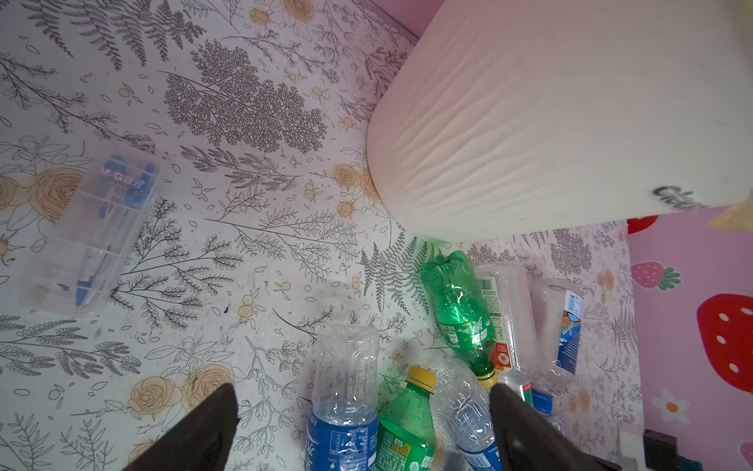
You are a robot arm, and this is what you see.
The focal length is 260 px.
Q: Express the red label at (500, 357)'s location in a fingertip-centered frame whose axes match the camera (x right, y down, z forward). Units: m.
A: [0.173, 0.080, 0.243]
